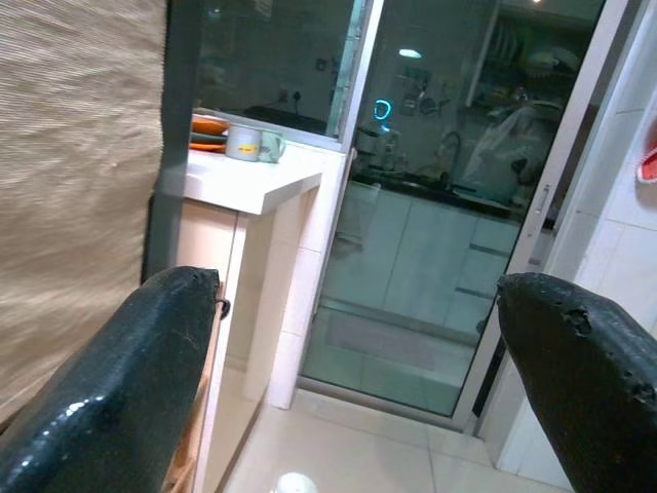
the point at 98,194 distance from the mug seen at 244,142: 625 millimetres
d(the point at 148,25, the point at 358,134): 900 millimetres
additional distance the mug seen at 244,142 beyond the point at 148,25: 582 millimetres
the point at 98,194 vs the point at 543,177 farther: the point at 543,177
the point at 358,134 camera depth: 1209 millimetres
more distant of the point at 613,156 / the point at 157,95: the point at 613,156
